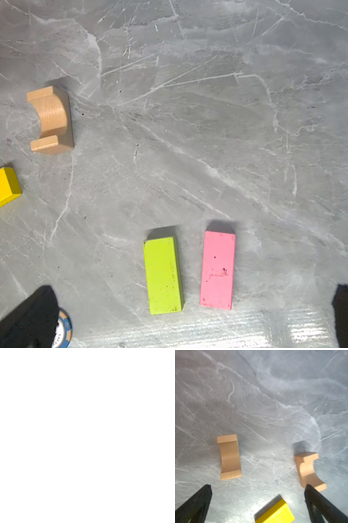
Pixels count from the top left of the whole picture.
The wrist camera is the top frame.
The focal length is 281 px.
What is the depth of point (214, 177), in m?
0.28
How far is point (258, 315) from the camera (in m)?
0.26
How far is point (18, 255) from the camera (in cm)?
29.2
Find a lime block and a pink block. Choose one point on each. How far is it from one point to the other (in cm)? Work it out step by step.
Lime block: at (163, 274), depth ≈ 25.6 cm
Pink block: at (217, 269), depth ≈ 25.1 cm
Offset in the image plane ≈ 4.9 cm
Depth offset = 25.6 − 25.1 = 0.5 cm
Straight-line distance = √(offset in the image plane² + depth offset²) = √(4.9² + 0.5²) = 4.9 cm
